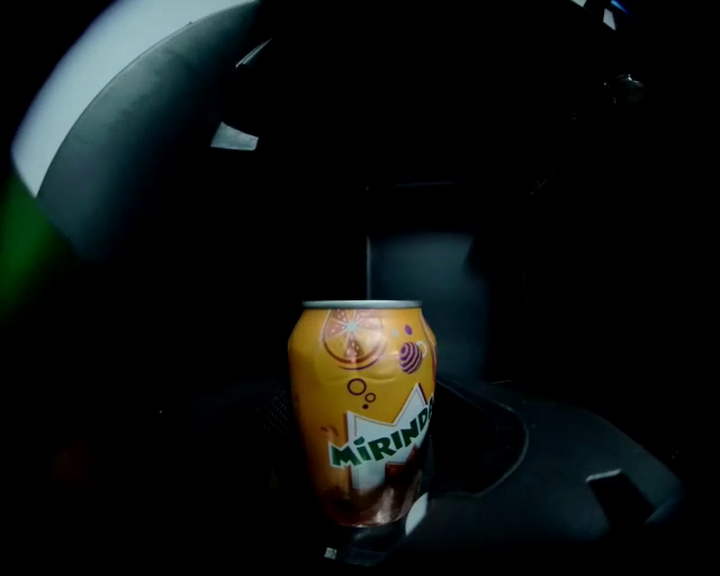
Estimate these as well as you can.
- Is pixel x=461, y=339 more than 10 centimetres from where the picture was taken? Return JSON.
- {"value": true}
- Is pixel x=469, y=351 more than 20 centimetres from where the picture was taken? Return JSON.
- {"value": true}
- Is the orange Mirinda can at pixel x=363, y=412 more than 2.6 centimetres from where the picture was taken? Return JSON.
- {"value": true}
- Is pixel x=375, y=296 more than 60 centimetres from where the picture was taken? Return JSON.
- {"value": false}
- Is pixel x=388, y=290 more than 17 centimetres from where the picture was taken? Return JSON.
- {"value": true}
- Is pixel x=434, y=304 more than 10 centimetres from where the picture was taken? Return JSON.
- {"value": true}
